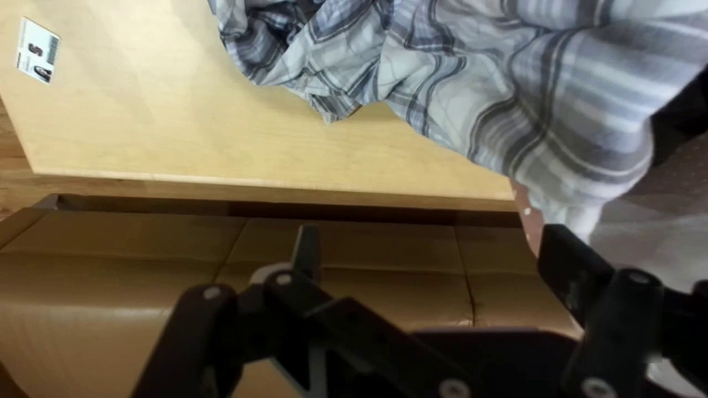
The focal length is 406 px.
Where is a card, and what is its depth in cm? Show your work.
Location: (38, 50)
Opposite edges: (31, 77), (41, 25)
Size in pixels = √((41 - 31)² + (77 - 25)²) = 53 px
Physical size ≈ 8.4 cm
Distance from the camera = focal length · physical size / size in pixels = 406 · 8.4 / 53 = 64.3 cm
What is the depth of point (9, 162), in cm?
126.1
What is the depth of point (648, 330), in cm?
8.7
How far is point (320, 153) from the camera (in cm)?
66.8
